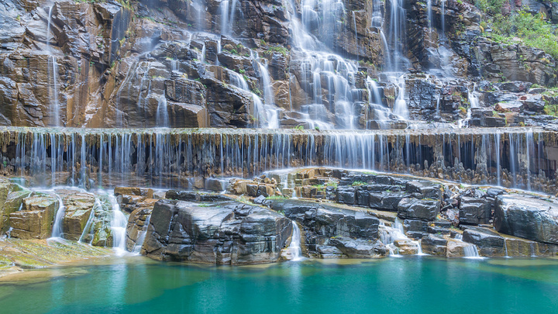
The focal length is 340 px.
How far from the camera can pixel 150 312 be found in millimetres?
7965

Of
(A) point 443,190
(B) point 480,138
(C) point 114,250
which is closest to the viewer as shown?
(C) point 114,250

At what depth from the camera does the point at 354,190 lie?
15336 mm

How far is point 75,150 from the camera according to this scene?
16906 millimetres

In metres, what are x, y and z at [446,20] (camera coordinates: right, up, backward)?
(17.35, 14.10, -35.66)

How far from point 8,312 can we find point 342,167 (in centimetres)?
1619

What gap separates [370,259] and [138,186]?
12.0 metres

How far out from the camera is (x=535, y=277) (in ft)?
33.7

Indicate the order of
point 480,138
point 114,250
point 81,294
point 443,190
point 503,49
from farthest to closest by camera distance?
point 503,49 > point 480,138 > point 443,190 > point 114,250 > point 81,294

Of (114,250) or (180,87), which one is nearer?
(114,250)

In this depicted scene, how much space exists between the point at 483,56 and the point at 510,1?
11753 mm

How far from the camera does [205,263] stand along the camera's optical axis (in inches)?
434

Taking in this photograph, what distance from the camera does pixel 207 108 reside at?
74.2ft

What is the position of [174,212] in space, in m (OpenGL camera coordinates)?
(-3.56, -1.88, -11.78)

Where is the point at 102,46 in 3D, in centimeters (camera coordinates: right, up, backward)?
(-1169, 735, -2288)

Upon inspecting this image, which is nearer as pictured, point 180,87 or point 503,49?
point 180,87

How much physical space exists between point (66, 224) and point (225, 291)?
7.29 meters

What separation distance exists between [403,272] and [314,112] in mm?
18359

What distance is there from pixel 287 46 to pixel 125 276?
26608 mm

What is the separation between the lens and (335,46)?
113 ft

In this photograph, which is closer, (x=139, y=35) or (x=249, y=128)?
(x=249, y=128)

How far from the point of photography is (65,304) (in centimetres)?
811

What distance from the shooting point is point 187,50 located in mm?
25469
